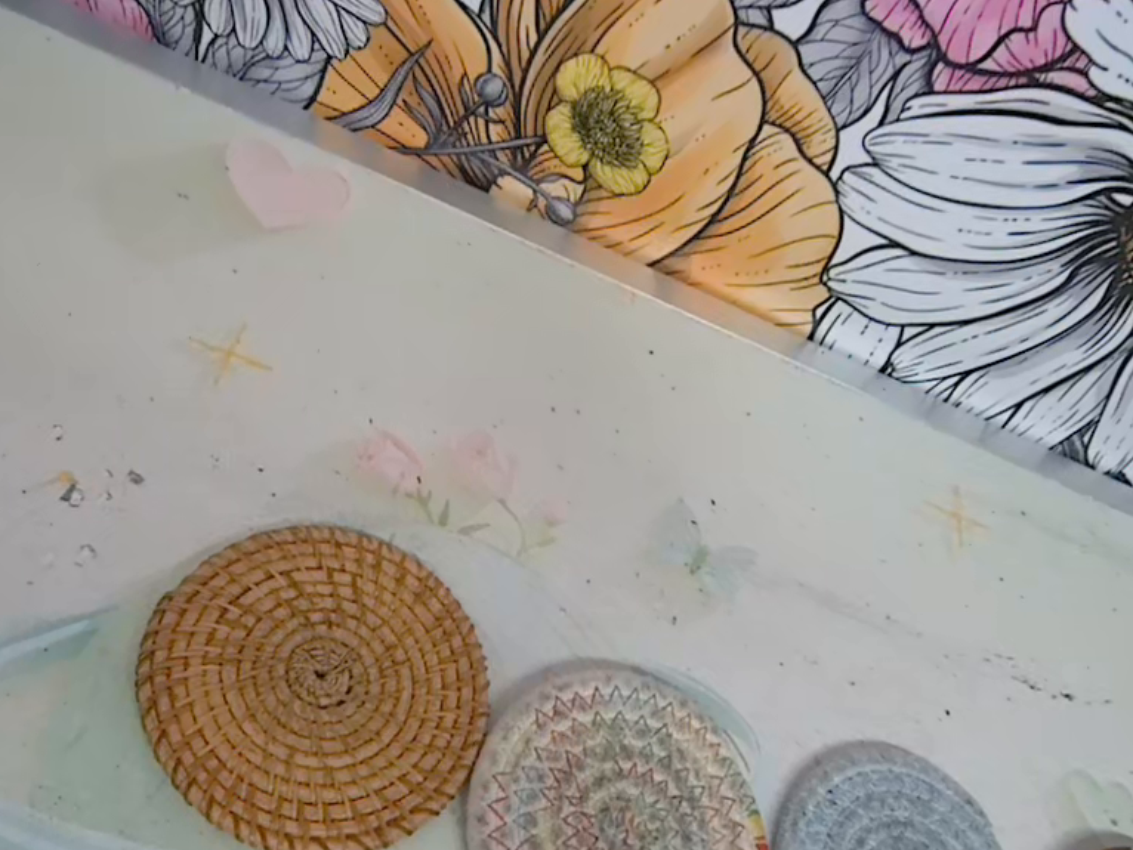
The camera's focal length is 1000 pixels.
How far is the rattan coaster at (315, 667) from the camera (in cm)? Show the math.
True span ≈ 10.6 cm
Opposite edges: (203, 563), (426, 821)
Span in the image = √((426 − 203)² + (821 − 563)²) = 341 px
Distance = focal length × true span ÷ span in the image = 1000 × 10.6 ÷ 341 = 31.1 cm
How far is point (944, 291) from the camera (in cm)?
49.5
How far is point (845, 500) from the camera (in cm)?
45.4
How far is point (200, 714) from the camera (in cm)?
29.7
